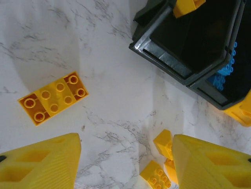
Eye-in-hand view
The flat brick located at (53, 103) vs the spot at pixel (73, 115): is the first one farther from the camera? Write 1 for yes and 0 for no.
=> 0
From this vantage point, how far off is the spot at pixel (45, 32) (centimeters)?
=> Depth: 17.2 centimeters.
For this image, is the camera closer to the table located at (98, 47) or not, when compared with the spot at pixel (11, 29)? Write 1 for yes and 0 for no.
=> 0
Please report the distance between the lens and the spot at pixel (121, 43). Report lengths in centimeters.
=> The camera is 22.0 centimeters from the spot at pixel (121, 43).
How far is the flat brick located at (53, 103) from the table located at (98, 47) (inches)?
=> Around 3.6 inches.
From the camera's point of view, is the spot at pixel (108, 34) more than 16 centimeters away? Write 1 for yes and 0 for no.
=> 1
